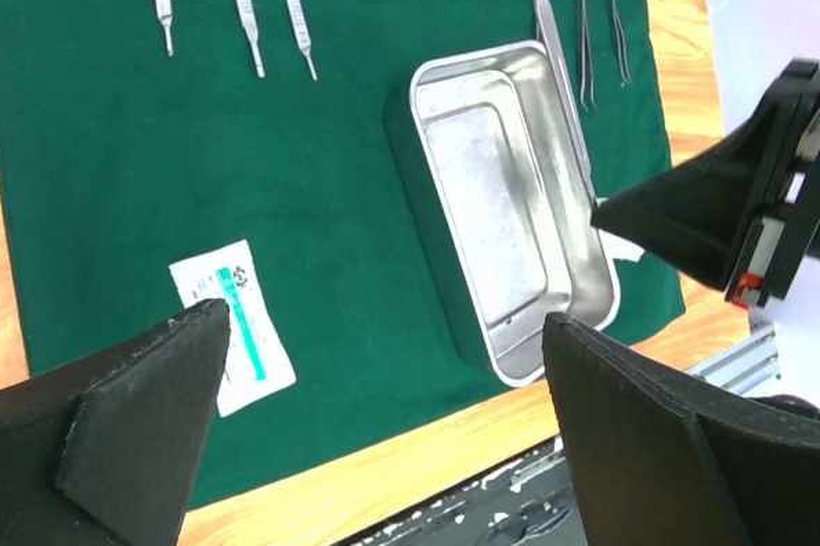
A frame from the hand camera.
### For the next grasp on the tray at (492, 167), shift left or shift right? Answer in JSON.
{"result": "right"}

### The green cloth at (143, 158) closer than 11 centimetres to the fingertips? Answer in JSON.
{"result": false}

